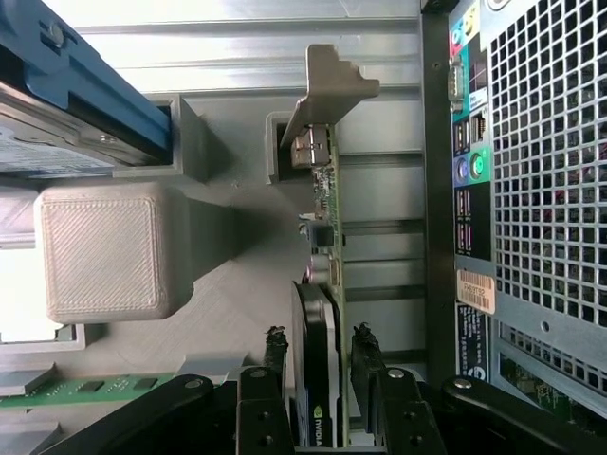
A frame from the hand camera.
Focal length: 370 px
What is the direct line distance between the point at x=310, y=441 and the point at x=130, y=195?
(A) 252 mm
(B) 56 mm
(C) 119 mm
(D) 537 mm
C
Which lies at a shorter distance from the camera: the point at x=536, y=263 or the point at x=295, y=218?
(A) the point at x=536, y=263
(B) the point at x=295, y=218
A
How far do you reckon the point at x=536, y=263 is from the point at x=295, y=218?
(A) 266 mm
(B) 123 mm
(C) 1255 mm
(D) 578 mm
B
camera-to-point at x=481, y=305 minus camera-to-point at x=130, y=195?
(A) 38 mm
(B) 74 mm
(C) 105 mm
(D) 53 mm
C
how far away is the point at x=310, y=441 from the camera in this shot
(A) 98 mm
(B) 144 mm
B
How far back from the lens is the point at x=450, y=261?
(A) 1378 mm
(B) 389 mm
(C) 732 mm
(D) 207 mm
D
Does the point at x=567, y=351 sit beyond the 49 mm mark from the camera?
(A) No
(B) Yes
B
